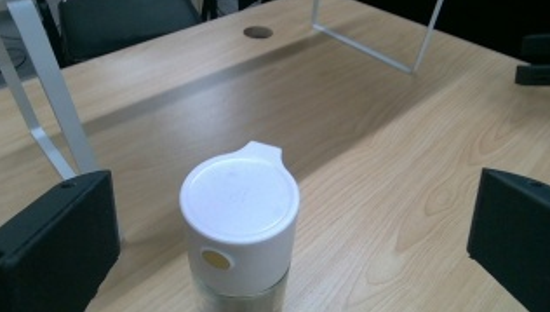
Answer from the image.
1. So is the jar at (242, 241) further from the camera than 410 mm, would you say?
No.
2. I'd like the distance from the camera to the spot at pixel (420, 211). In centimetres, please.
41.2 cm.
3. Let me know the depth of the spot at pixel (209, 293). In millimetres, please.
231 mm.
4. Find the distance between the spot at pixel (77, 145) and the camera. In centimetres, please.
24.2 cm.
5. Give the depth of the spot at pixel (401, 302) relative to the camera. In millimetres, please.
329 mm.
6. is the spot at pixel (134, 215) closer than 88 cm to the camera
Yes.
